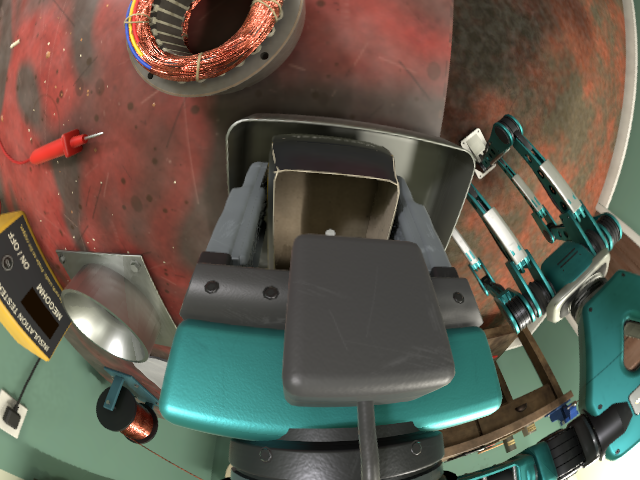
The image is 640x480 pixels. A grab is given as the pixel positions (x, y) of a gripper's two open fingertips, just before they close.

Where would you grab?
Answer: [[84, 119], [95, 151]]

